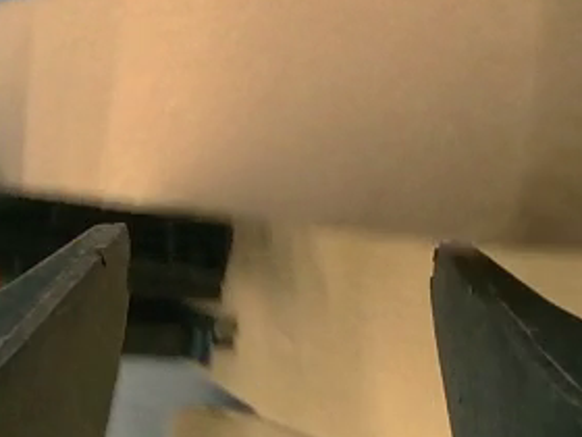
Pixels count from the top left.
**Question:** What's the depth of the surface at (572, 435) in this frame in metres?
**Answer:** 0.078

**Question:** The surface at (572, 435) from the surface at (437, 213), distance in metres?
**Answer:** 0.041

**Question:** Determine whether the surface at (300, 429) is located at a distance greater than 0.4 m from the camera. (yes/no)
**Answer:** No

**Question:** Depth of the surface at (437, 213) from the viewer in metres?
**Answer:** 0.113

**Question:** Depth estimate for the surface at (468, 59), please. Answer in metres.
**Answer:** 0.111

